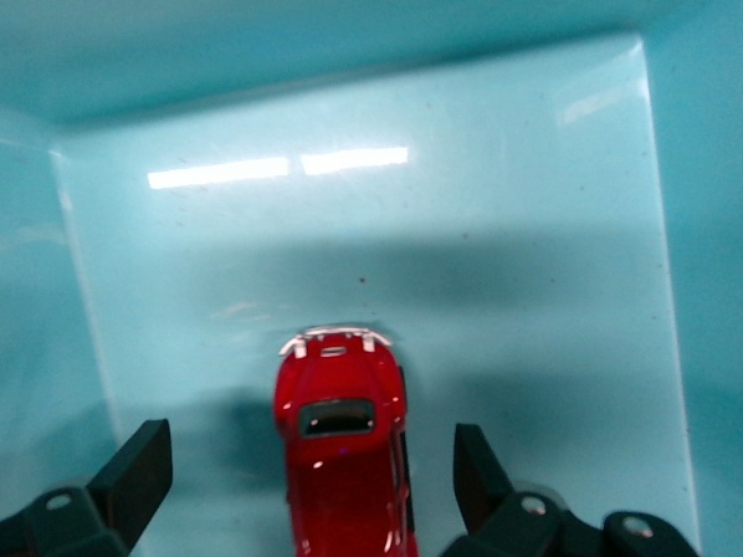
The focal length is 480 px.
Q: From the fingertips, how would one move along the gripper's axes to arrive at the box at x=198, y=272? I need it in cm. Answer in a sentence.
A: Relative to the gripper's fingertips, the box is positioned 4.5 centimeters left, 5.3 centimeters up and 2.2 centimeters forward.
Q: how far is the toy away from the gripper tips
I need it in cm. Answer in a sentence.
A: Distance from the claw tips to the toy is estimated at 2.1 centimeters.
